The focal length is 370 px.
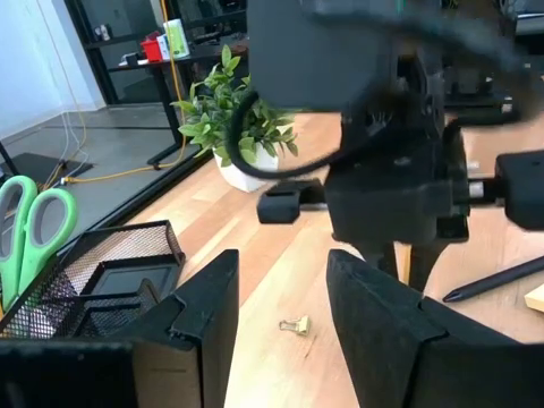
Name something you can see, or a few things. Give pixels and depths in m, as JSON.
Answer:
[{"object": "green-handled scissors", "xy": [25, 227], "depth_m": 0.268}]

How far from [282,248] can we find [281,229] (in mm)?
35

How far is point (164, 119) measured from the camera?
13.588ft

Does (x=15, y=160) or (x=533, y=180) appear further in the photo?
(x=15, y=160)

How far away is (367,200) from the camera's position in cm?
17.2

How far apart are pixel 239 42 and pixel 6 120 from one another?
3465 millimetres

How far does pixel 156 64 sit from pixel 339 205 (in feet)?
8.413

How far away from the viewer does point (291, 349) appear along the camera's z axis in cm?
28.2

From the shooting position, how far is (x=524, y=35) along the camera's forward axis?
2.482 feet

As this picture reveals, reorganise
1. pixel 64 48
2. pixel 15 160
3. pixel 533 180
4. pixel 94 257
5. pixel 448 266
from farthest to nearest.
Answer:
pixel 64 48 → pixel 15 160 → pixel 94 257 → pixel 448 266 → pixel 533 180

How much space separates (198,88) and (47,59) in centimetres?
489.4

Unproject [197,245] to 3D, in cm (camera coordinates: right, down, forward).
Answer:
(-8.7, 4.8, 42.3)

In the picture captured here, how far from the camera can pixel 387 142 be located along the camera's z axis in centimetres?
19.6

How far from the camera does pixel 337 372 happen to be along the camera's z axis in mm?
260

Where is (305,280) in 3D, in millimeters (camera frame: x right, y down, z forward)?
(31, 72, 346)

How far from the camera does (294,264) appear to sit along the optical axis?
36.8cm

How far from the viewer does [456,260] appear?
0.337 metres

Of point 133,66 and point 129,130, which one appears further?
point 129,130
